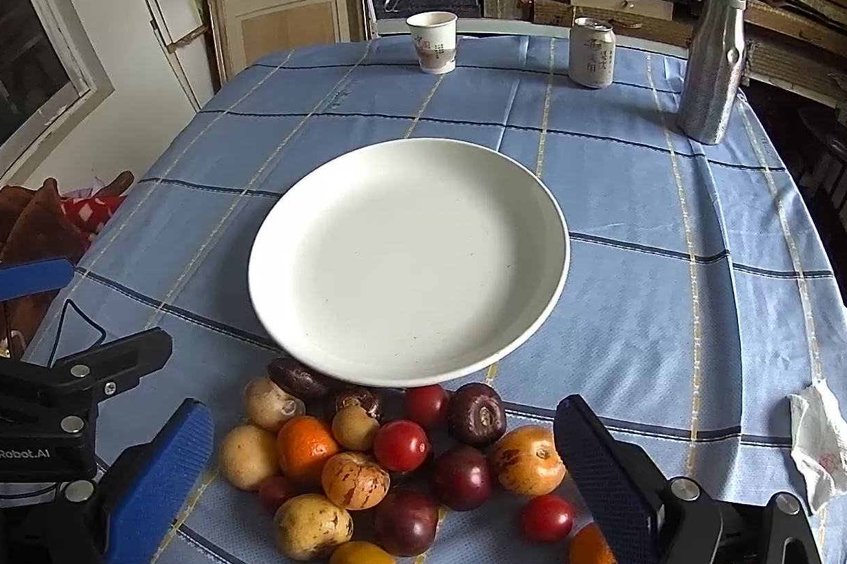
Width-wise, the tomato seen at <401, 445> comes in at 3cm.
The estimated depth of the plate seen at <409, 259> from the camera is 35cm.
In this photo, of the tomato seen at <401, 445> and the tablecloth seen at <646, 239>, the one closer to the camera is the tomato.
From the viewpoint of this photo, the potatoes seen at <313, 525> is 20cm away.
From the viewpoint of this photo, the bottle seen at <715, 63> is 33cm away.
